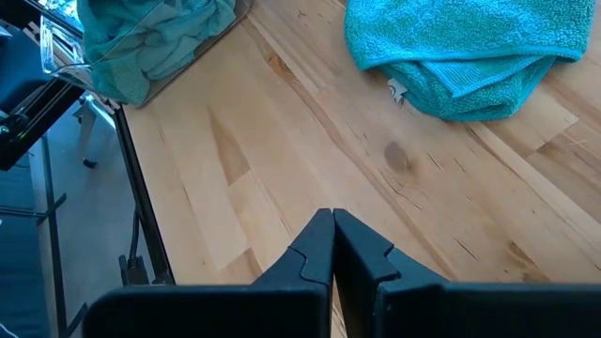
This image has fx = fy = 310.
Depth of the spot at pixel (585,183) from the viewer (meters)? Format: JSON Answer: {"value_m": 0.20}
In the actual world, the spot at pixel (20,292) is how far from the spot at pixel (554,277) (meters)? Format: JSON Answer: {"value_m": 2.41}
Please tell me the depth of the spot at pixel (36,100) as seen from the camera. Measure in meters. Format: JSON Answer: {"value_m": 0.54}
